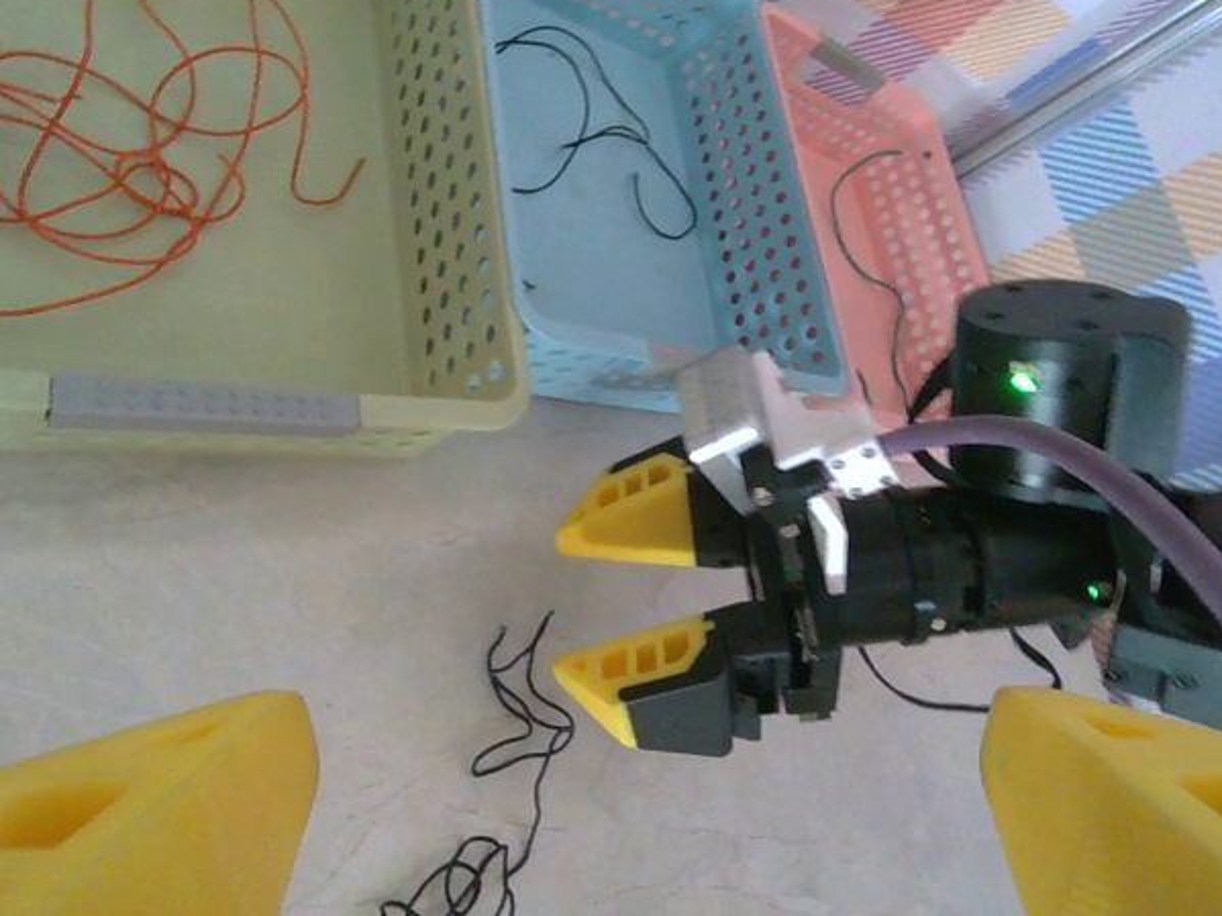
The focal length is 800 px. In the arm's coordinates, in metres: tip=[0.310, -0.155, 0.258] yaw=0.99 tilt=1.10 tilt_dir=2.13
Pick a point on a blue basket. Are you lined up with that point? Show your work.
Blue basket: at (619, 302)
Spot straight below the gripper: (178, 811)
Offset right in the picture ≈ 0.162 m
Offset up in the picture ≈ 0.264 m
Picture right, in the arm's axes = (cos(yaw), sin(yaw)) = (cos(0.99), sin(0.99)) = (0.549, 0.836)
Picture up, in the arm's axes = (-sin(yaw), cos(yaw)) = (-0.836, 0.549)
Move = offset right × picture right + offset up × picture up = 0.162 × (0.549, 0.836) + 0.264 × (-0.836, 0.549) = (-0.132, 0.280) m
Target = tip + move = (0.310, -0.155) + (-0.132, 0.280) = (0.178, 0.125) m
Distance to move = √((-0.132)² + 0.280²) = 0.310 m
Lined up (within 0.02 m)? 0.310 ≥ 0.02, so no
